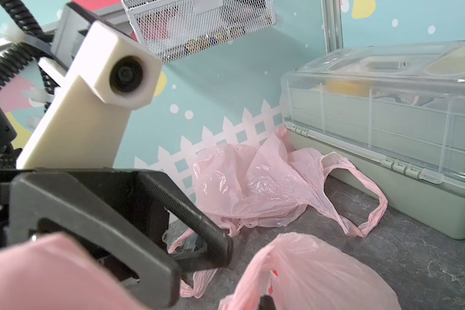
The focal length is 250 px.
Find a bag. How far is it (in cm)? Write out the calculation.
Pixel: (256, 187)
Opposite edges: (193, 181), (373, 182)
Apparent span = √((373 - 193)² + (182 - 181)²) = 180 px
Actual span ≈ 35.8 cm
Distance from the camera = focal length × actual span / apparent span = 250 × 35.8 / 180 = 49.7 cm
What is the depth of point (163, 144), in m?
0.618
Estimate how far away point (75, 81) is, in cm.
12.3
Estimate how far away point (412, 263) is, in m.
0.367
